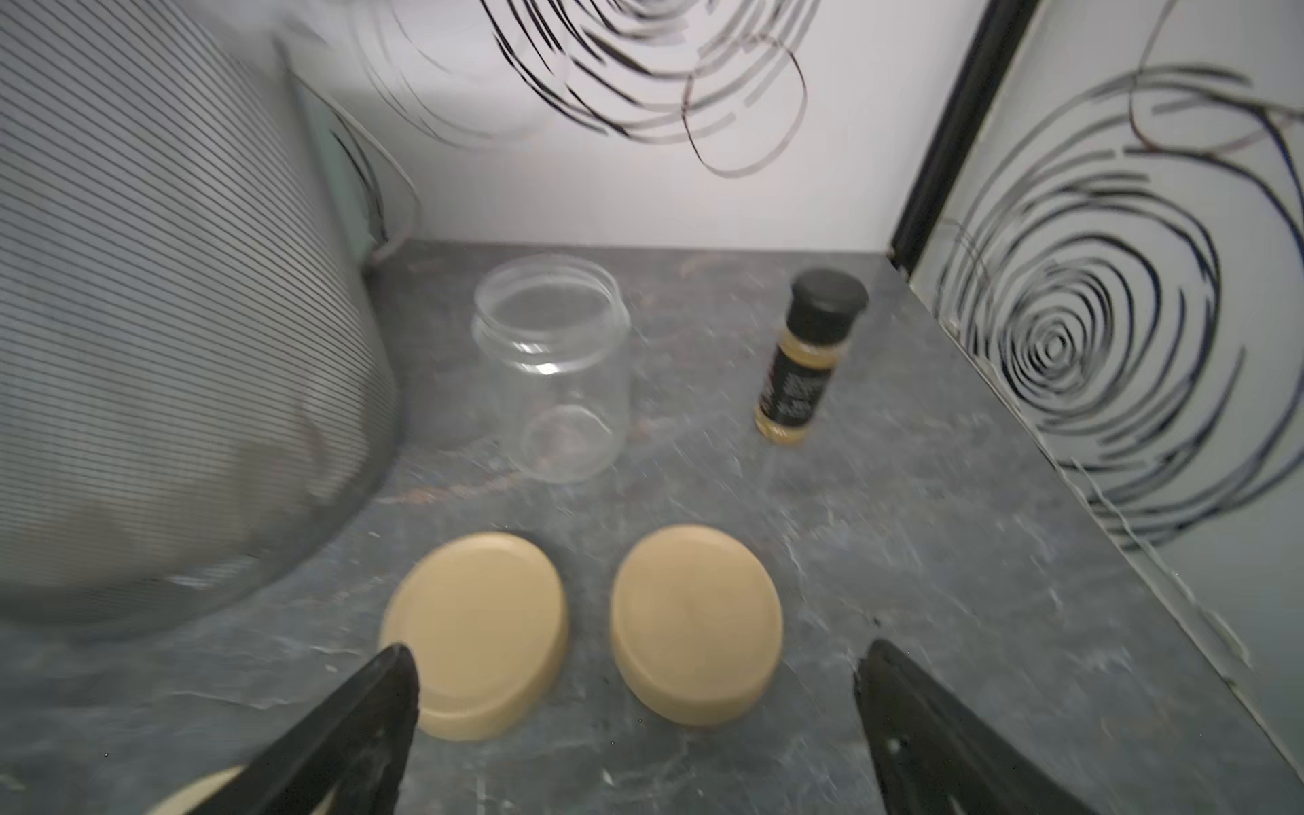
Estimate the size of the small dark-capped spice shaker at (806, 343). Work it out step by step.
Actual size ≈ 10.9 cm
Edges: (764, 435), (840, 271)
Size in the image = √((840 - 764)² + (435 - 271)²) = 181 px
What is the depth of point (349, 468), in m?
0.258
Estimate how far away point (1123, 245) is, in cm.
31.7
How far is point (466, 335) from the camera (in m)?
0.391
